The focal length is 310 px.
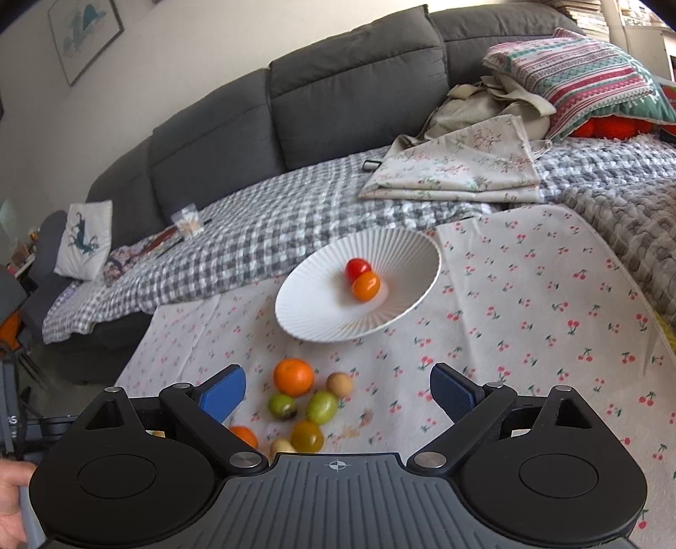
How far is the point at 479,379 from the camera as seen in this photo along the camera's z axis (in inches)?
10.28

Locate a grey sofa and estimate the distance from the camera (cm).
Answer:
(355,85), 80.4 cm

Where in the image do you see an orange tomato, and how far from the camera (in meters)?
[366, 286], 0.398 meters

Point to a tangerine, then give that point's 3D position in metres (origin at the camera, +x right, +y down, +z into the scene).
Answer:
(294,377), at (-0.046, 0.088, 0.318)

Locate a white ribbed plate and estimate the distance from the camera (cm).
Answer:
(321, 313), 40.7 cm

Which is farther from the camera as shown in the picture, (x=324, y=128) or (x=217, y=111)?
(x=217, y=111)

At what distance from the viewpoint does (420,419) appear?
254 millimetres

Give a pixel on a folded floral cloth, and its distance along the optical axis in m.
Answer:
(456, 169), 0.513 m

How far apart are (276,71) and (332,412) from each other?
1133mm

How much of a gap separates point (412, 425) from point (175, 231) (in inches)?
42.02

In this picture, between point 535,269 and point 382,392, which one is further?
point 535,269

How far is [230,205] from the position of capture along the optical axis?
35.65 inches

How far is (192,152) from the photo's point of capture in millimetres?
1031

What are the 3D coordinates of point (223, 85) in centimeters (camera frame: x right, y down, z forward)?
(-48.5, -86.8, 105.1)

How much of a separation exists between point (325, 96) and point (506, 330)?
0.883m

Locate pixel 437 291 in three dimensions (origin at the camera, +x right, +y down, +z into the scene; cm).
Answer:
(12.2, -0.1, 37.7)

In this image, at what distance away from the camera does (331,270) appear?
46.3 centimetres

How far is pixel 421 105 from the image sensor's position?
76.8cm

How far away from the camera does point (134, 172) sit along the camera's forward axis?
1119 millimetres

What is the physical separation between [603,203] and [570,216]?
55 mm

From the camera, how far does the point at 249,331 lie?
0.456m

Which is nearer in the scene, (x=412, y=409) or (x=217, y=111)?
(x=412, y=409)

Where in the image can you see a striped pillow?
(579, 72)
